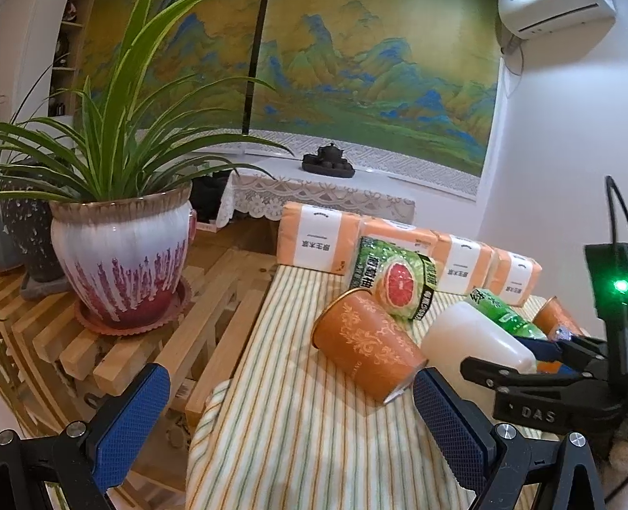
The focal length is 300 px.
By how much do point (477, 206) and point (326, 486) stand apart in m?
1.948

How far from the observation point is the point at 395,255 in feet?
1.045

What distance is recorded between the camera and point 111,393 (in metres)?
0.206

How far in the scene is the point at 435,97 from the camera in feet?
4.875

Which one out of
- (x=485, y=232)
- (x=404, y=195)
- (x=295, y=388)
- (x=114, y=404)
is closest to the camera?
(x=114, y=404)

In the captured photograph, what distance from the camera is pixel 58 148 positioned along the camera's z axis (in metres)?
0.181

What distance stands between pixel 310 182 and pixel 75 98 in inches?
83.55

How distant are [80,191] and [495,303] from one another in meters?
0.457

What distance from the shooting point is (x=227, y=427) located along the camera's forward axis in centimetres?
17.6

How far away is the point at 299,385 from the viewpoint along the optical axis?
22.9cm

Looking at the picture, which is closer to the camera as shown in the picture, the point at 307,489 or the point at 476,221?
the point at 307,489

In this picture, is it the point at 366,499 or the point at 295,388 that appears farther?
the point at 295,388

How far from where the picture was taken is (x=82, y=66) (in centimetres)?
139.6

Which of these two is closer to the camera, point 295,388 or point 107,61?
point 295,388

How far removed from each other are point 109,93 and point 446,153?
1.834 meters

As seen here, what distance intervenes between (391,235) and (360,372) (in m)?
0.234

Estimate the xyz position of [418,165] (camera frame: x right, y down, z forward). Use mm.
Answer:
(634, -547, 1658)

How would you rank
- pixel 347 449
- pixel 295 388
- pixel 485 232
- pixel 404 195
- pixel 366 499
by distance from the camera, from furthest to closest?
pixel 485 232
pixel 404 195
pixel 295 388
pixel 347 449
pixel 366 499

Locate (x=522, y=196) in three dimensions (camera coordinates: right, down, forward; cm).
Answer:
(114.6, -34.1, 130.9)

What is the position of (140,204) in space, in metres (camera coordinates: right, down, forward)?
(-0.139, -0.044, 0.208)

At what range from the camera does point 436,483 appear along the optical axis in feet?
0.499

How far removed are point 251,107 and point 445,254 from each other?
157.1cm

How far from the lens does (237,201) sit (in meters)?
1.107
